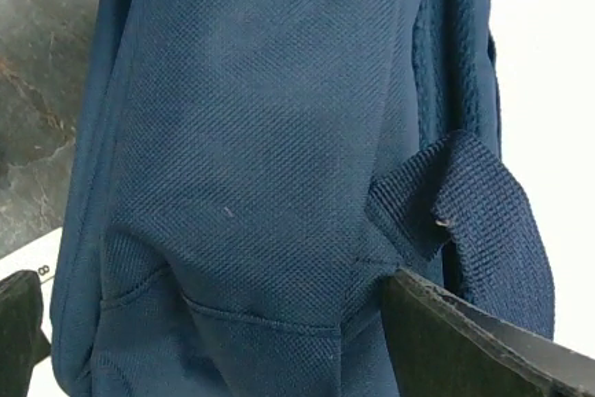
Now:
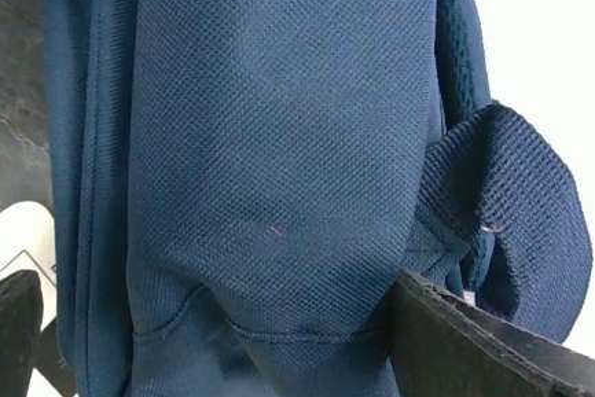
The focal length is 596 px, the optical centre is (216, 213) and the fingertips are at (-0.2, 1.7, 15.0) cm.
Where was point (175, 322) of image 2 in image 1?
[136, 292]
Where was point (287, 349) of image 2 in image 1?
[233, 329]
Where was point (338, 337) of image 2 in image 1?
[280, 324]
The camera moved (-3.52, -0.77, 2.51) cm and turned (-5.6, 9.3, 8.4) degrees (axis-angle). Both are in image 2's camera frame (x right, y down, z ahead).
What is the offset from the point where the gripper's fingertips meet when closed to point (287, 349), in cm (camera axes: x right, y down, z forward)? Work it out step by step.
Match in image 1: (233, 329)
Lens distortion: small
With the camera's turn undone = (233, 329) rotated by (5.6, -9.3, -8.4) degrees = (149, 274)
Parallax in x = 149 - 287 = -138 px
Pixels from centre = 149 - 216 = -67 px
Depth = (focal length × move right - pixels from centre × move ahead) / parallax = (596 × (-3.52) - (-67) × 2.51) / (-138) = (-2097.92 - (-168.17)) / (-138) = -1929.75 / (-138) = 14.0 cm
Right of the camera = (x - centre x) × depth / focal length = (287 - 216) × 14.0 / 596 = 1.7 cm
Down from the camera = (y - centre y) × depth / focal length = (349 - 213) × 14.0 / 596 = 3.2 cm
Offset = (right, down, depth) - fingertips = (1.7, 3.2, 14.0) - (-0.2, 1.7, 15.0) = (1.9, 1.5, -1.0) cm
Between the fingers? yes
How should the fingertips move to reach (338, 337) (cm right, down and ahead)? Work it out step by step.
Match in image 1: (280, 324)
Lens distortion: small
With the camera's turn undone = (280, 324) rotated by (5.6, -9.3, -8.4) degrees = (194, 261)
Parallax in x = 194 - 338 = -144 px
Pixels from centre = 194 - 216 = -22 px
Depth = (focal length × move right - pixels from centre × move ahead) / parallax = (596 × (-3.52) - (-22) × 2.51) / (-144) = (-2097.92 - (-55.22)) / (-144) = -2042.7 / (-144) = 14.2 cm
Right of the camera = (x - centre x) × depth / focal length = (338 - 216) × 14.2 / 596 = 2.9 cm
Down from the camera = (y - centre y) × depth / focal length = (337 - 213) × 14.2 / 596 = 3.0 cm
Offset = (right, down, depth) - fingertips = (2.9, 3.0, 14.2) - (-0.2, 1.7, 15.0) = (3.1, 1.3, -0.8) cm
Between the fingers? maybe
